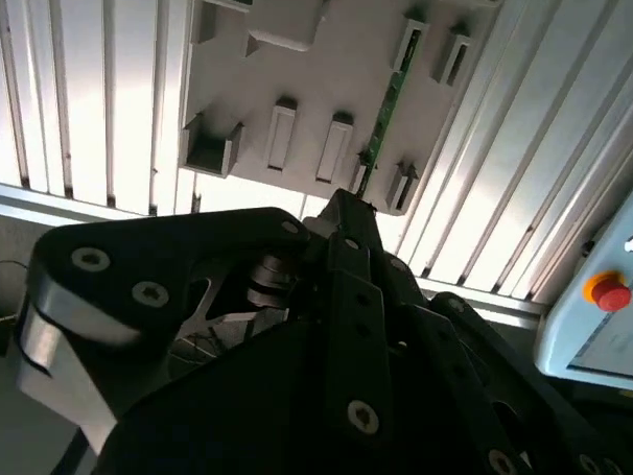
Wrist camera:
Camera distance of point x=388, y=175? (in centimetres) 36.3 cm.
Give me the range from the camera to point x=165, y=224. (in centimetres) 9.3 cm.
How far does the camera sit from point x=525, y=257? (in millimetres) 412 mm.
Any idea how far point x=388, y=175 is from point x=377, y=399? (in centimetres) 30.8 cm.
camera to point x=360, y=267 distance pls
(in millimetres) 116 mm.
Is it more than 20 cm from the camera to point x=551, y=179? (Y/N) Y.
